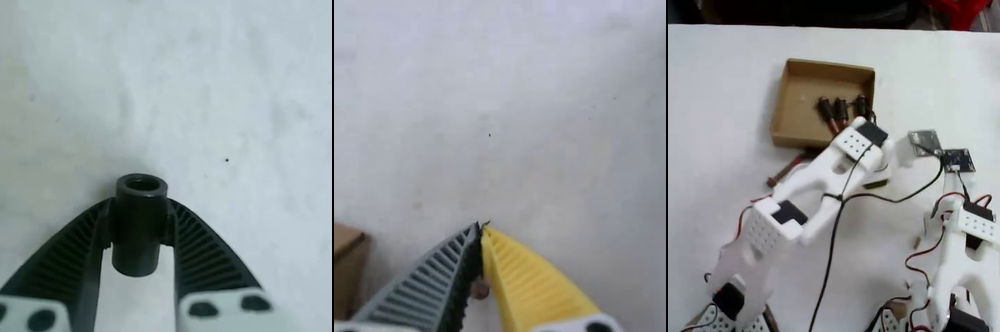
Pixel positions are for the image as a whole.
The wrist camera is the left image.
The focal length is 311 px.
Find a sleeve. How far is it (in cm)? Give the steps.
Location: (137, 236)
Edge pixels: (138, 277), (144, 174)
Size in pixels = √((144 − 138)² + (277 − 174)²) = 103 px
Physical size ≈ 4.1 cm
Distance = focal length × physical size ÷ size in pixels = 311 × 4.1 ÷ 103 = 12.4 cm
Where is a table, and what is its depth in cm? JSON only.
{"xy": [249, 83], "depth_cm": 13.0}
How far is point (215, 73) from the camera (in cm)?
12.8
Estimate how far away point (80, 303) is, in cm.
8.0
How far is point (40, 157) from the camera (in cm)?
13.0
